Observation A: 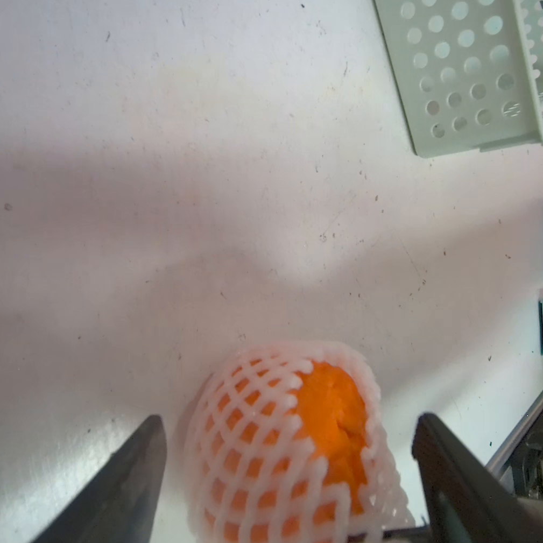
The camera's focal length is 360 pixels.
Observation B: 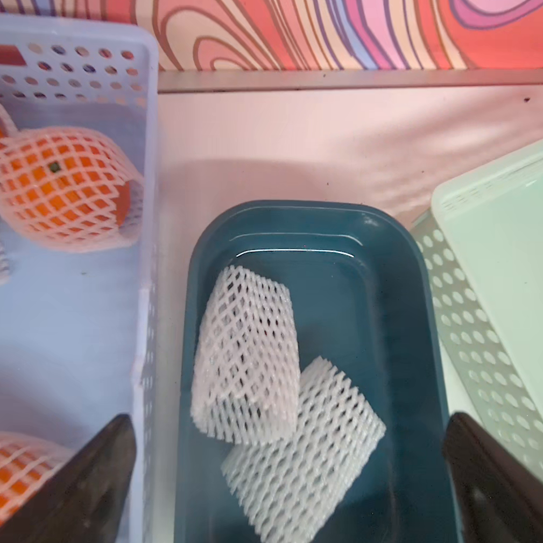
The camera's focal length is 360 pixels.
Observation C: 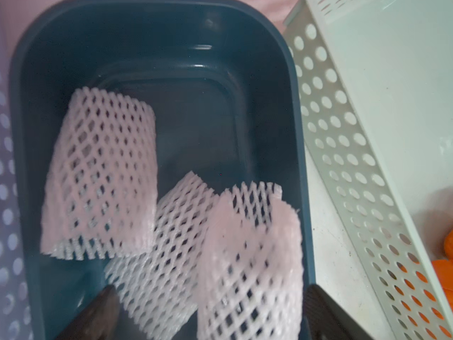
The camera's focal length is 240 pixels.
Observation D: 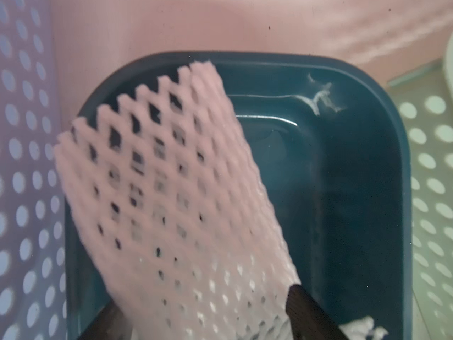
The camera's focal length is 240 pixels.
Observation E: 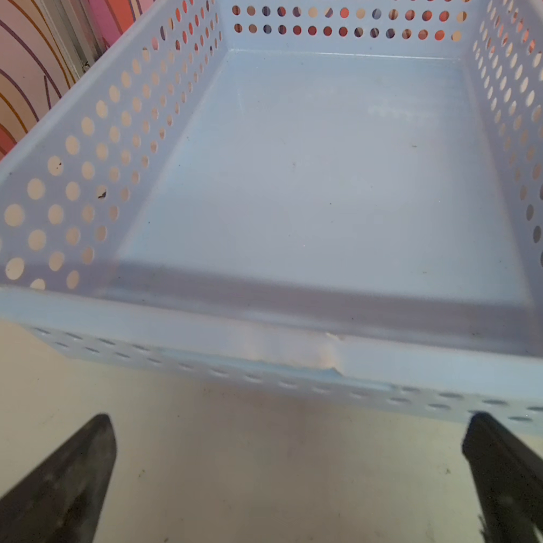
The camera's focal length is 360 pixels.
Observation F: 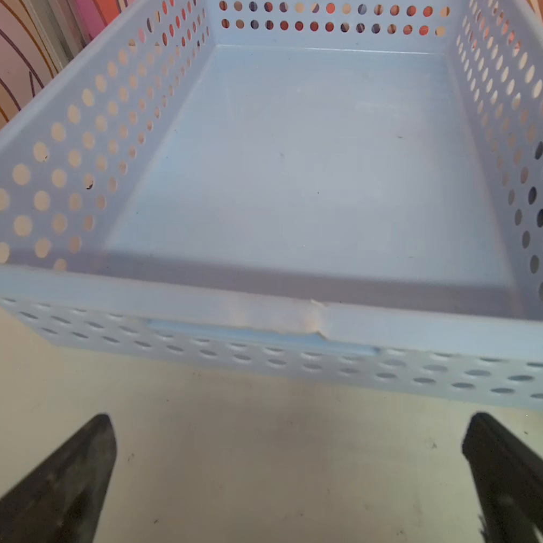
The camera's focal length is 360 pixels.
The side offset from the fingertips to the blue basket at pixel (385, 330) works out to 1 in right.
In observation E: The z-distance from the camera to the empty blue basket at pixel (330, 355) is 4 in.
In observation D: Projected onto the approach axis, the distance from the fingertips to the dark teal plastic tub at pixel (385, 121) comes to 2 in.
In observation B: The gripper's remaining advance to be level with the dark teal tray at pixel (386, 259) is 7 in.
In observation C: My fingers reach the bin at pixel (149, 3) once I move 1 in left, 4 in up and 4 in forward.
